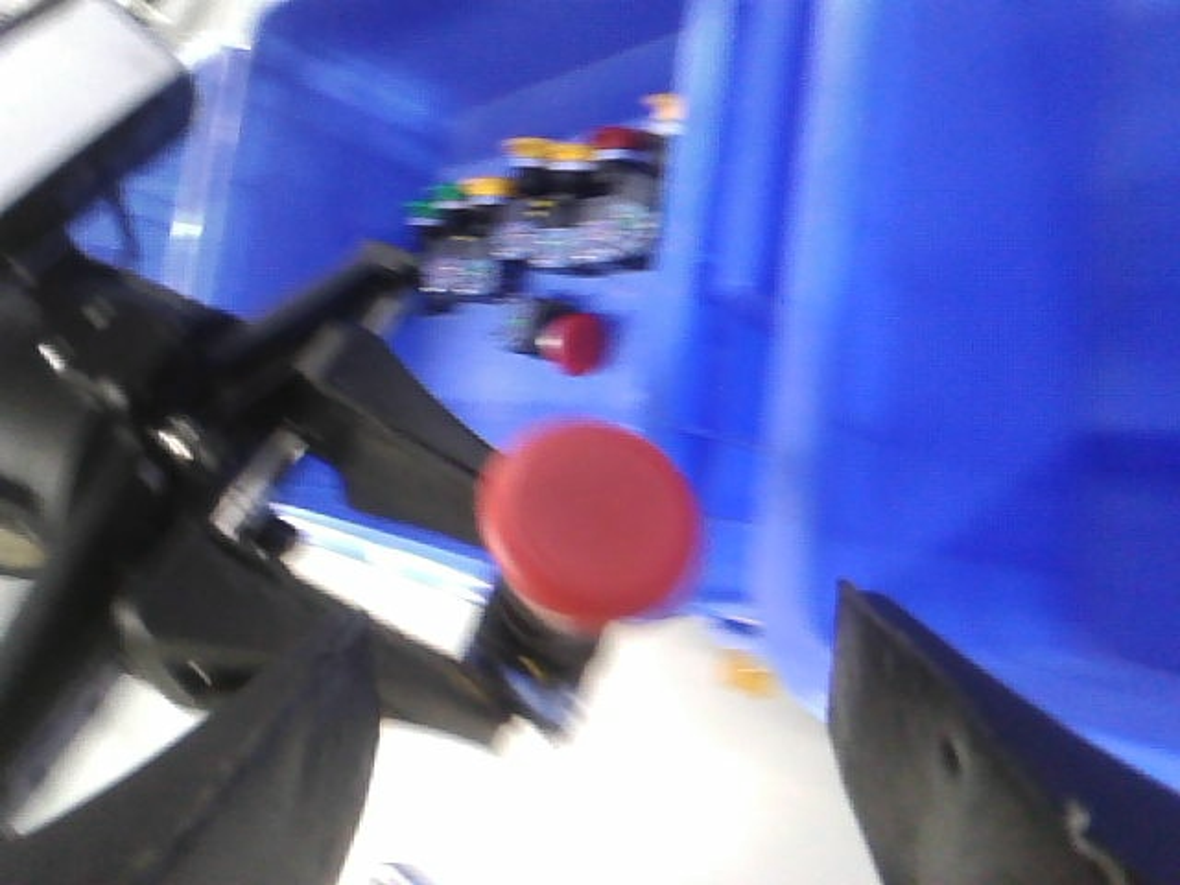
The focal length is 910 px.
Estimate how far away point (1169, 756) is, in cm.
16.1
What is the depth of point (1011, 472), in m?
0.29
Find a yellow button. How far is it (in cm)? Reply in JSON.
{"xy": [489, 185], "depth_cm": 59.0}
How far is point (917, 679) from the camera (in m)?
0.09
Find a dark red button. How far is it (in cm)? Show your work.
Pixel: (587, 515)
Endpoints: (539, 430), (641, 610)
Size in the image = √((641 - 539)² + (610 - 430)²) = 207 px
Real size ≈ 3.5 cm
Depth = focal length · real size / size in the image = 910 · 3.5 / 207 = 15.4 cm
